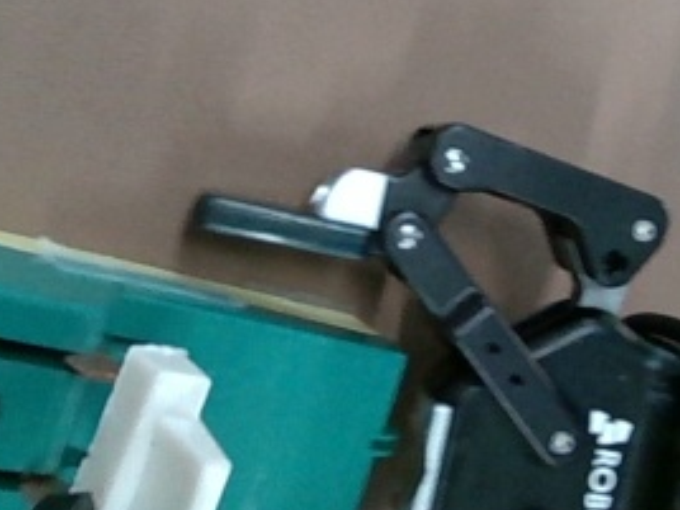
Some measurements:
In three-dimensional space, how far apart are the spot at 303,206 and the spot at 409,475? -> Around 2.7 inches.
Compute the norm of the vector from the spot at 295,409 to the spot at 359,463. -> ~0.8 inches
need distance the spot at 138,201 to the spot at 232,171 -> Best guess: 0.9 inches.
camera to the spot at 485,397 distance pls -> Approximately 7.9 inches.
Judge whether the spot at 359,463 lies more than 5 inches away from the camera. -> yes
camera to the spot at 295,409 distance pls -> Looks like 8.4 inches.
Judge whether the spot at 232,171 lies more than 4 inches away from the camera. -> yes
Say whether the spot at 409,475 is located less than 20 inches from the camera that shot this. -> yes
